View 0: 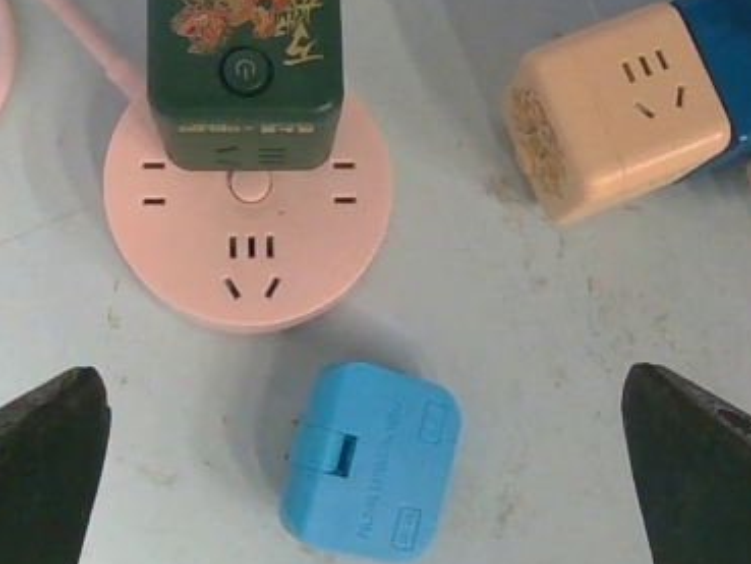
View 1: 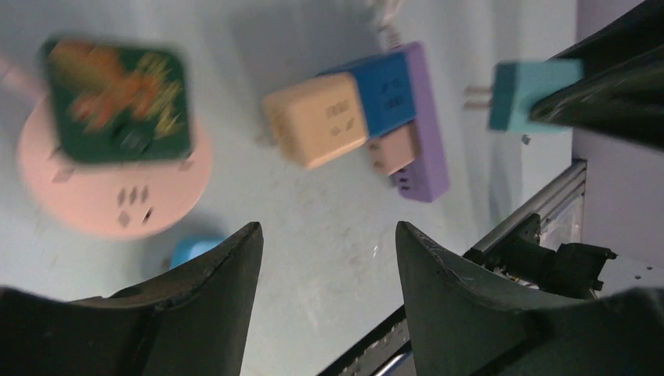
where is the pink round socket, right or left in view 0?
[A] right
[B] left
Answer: B
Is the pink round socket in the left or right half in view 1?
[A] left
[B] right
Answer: A
